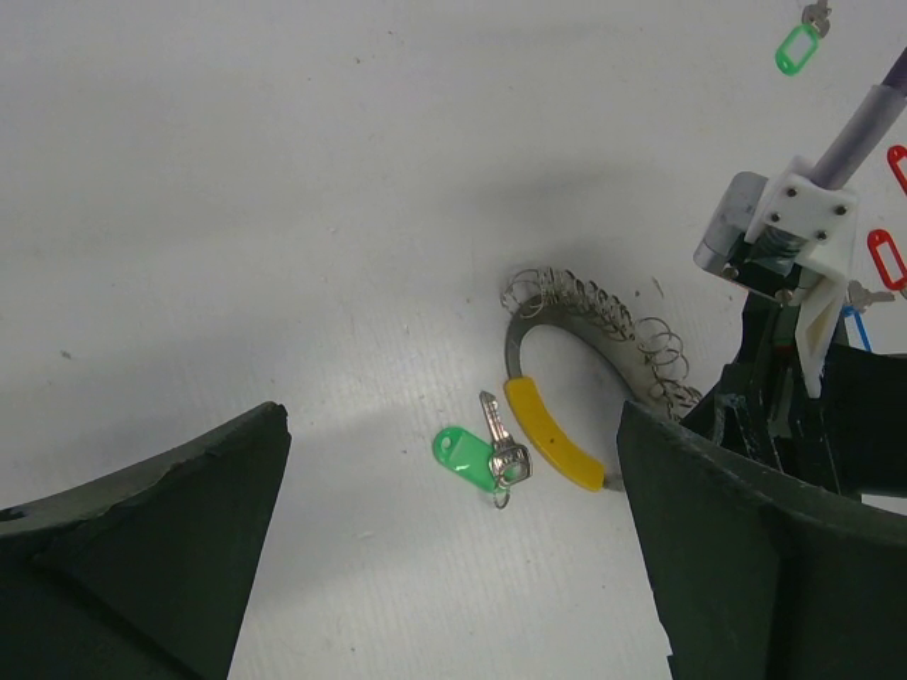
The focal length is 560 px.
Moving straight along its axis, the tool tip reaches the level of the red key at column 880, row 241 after 10 inches.
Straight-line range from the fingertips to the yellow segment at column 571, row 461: 7 inches.
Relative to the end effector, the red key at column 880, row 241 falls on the right.
